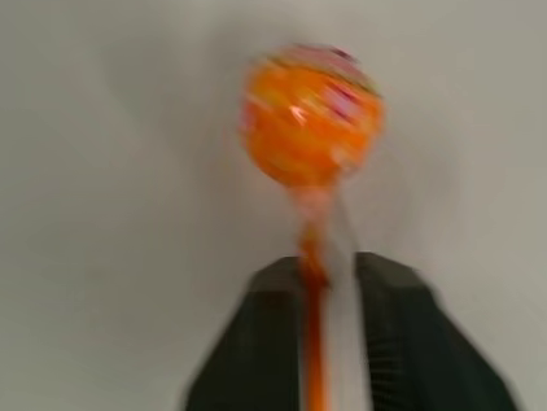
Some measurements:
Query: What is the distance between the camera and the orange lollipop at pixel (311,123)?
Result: Around 8.3 cm.
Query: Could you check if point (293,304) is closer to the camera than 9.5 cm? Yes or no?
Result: Yes.
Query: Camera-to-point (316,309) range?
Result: Around 9.1 cm.
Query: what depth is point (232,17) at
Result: Around 10.3 cm.
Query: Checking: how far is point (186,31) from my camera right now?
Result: Around 10.3 cm.
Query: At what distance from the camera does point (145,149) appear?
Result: Around 10.2 cm.
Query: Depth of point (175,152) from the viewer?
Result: Around 10.2 cm.
